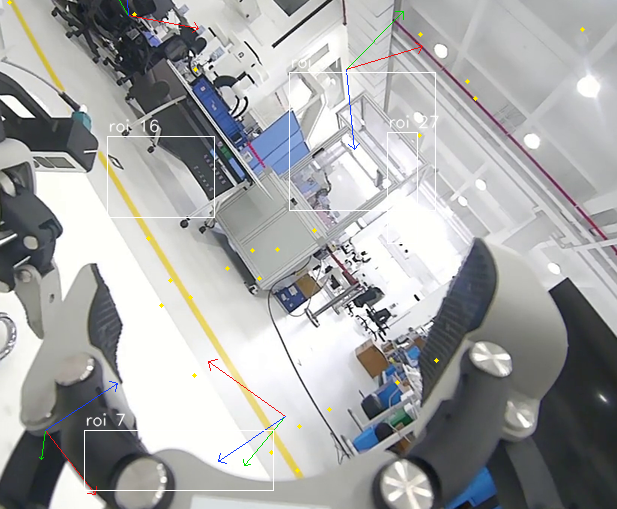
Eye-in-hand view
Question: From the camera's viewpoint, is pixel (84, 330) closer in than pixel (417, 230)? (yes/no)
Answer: yes

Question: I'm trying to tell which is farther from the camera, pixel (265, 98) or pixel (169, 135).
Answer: pixel (265, 98)

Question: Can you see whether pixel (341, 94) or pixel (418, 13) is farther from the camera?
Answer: pixel (341, 94)

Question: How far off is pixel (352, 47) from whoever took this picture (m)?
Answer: 5.77 meters

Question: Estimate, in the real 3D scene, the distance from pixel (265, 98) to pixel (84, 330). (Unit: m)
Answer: 6.06 meters

